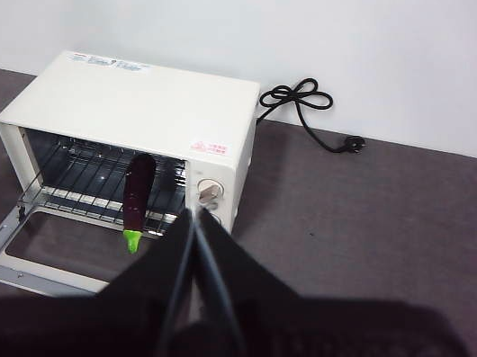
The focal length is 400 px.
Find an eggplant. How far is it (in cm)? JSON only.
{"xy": [139, 185], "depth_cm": 61.4}
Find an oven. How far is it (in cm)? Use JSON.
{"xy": [145, 96], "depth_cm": 64.1}
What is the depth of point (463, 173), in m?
0.82
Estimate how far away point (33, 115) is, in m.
0.60
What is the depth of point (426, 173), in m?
0.82
